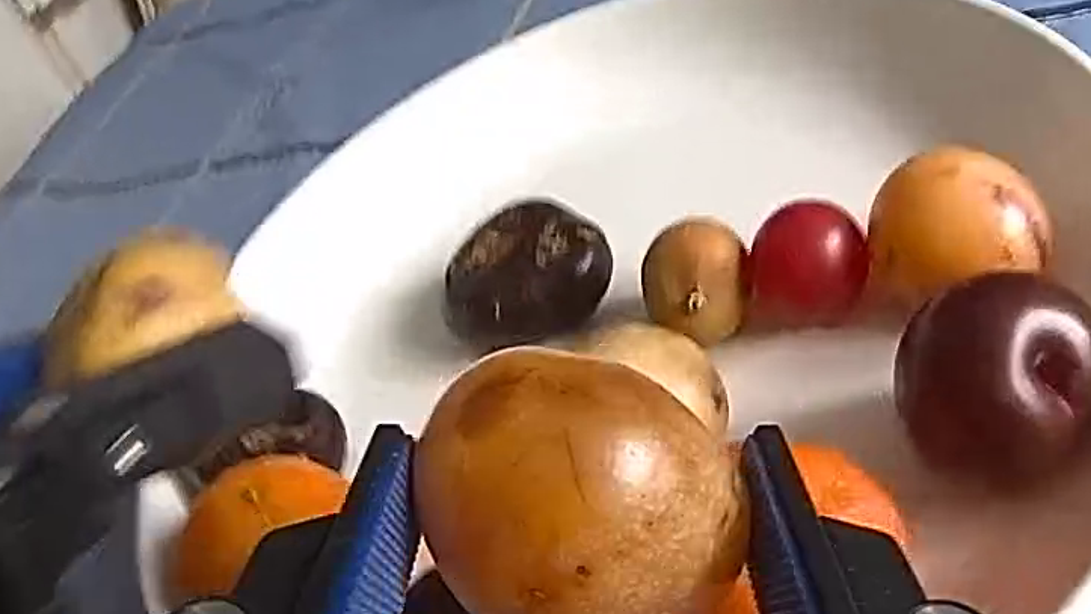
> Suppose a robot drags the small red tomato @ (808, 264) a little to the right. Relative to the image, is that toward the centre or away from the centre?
Away from the centre.
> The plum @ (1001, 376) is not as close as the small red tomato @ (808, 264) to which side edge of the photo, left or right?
Left.
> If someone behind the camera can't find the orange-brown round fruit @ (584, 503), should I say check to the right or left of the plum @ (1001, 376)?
Left.
